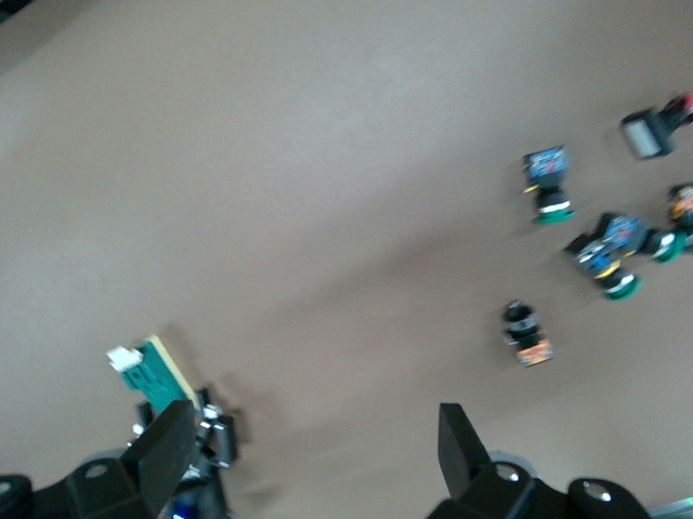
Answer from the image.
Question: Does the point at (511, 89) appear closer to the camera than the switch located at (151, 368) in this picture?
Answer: Yes

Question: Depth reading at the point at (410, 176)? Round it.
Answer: 48 centimetres

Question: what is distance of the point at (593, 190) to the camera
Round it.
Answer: 46 centimetres

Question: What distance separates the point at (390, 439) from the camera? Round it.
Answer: 57 centimetres

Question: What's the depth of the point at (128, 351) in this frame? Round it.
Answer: 54 centimetres

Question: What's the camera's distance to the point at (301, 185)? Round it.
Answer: 49 centimetres

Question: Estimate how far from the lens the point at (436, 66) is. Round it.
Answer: 45 centimetres

